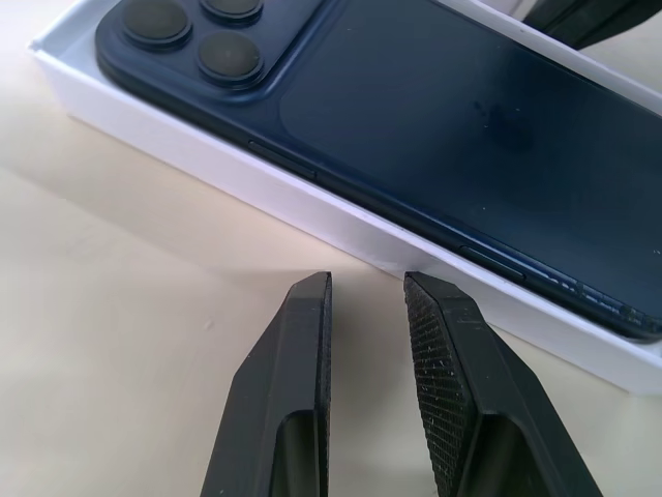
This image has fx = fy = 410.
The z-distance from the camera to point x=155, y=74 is 0.089 m.
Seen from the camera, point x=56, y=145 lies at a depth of 0.104 m.
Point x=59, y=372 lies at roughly 0.087 m from the camera.
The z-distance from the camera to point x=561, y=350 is 0.103 m.
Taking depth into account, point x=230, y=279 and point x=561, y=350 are 0.086 m apart.
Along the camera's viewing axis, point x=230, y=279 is 0.101 m out.
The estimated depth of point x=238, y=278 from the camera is 0.101 m.
